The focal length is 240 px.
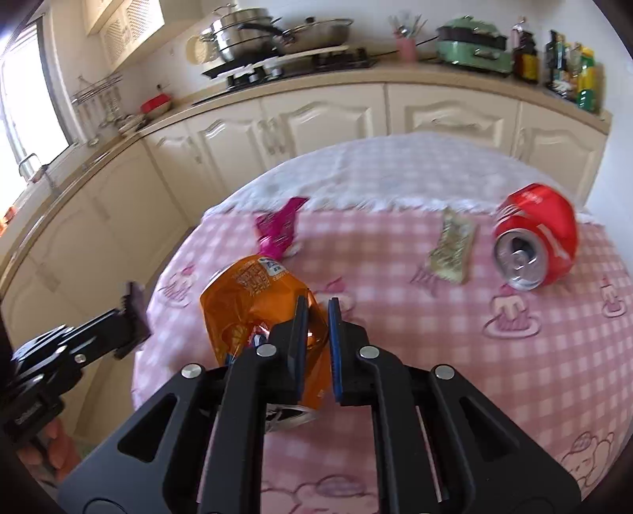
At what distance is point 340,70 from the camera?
1.991ft

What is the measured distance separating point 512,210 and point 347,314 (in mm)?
157

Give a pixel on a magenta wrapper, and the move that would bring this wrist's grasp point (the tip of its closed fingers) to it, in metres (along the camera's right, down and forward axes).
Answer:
(279, 229), offset (-0.033, -0.048, 0.069)

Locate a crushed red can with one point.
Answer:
[533, 232]

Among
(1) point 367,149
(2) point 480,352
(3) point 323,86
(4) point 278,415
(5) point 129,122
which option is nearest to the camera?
(4) point 278,415

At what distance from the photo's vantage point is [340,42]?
0.696 meters

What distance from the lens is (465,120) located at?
21.32 inches

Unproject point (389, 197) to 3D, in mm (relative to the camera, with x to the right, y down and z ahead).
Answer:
(78, -50, 257)

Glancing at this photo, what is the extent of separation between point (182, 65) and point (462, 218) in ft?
6.166

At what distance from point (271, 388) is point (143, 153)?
143.8cm

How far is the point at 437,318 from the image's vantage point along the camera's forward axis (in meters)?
0.154

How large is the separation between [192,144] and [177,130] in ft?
0.350

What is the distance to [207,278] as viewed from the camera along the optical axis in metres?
0.224

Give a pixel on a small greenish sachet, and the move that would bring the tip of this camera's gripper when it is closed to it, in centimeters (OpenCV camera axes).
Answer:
[453,247], offset (11.6, -3.3, 5.9)

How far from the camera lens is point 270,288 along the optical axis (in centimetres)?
13.4

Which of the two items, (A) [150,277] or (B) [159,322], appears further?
(A) [150,277]

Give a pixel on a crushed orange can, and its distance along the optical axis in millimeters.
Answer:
(245, 301), 135 millimeters

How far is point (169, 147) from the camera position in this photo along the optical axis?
98.7cm

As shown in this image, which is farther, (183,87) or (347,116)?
(183,87)

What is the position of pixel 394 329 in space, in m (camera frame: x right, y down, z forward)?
(0.053, 0.060, 0.158)

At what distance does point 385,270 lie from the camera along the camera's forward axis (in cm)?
19.4
